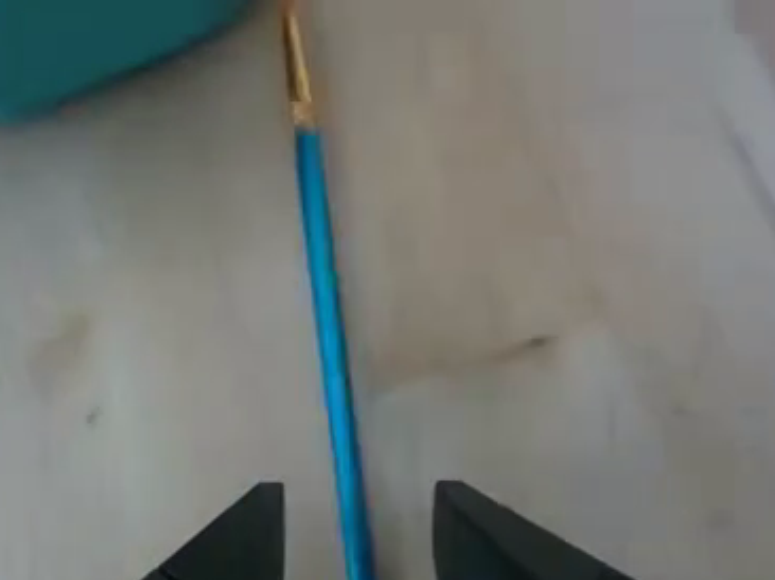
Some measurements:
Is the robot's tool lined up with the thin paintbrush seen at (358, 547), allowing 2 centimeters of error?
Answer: Yep.
